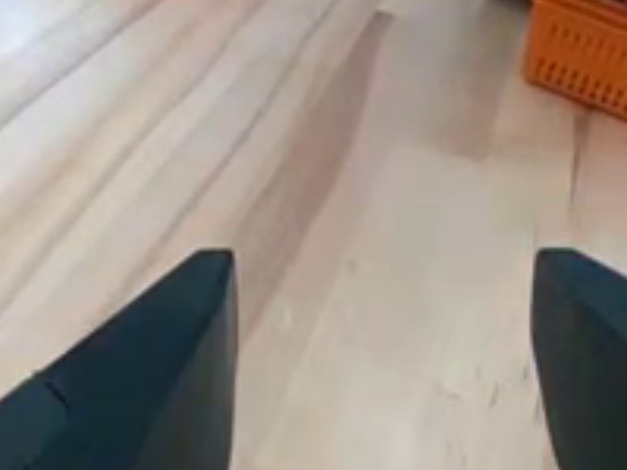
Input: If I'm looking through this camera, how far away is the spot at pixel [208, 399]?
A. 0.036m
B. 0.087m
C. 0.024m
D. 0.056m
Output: B.
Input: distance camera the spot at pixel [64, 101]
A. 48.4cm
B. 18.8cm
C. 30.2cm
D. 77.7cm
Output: A.
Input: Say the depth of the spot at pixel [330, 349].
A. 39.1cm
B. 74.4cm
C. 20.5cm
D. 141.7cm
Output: A.
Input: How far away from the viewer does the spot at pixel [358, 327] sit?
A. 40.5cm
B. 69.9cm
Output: A.
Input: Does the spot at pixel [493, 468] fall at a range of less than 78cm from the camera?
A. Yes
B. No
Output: A.
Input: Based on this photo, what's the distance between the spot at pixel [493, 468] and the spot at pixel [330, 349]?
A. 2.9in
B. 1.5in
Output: A.
